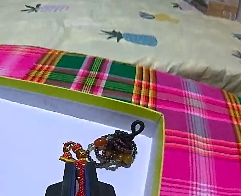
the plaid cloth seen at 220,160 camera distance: 7.3 inches
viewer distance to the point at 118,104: 7.1 inches
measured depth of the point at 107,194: 3.2 inches
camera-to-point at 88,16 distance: 26.0 inches
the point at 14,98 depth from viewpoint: 7.7 inches
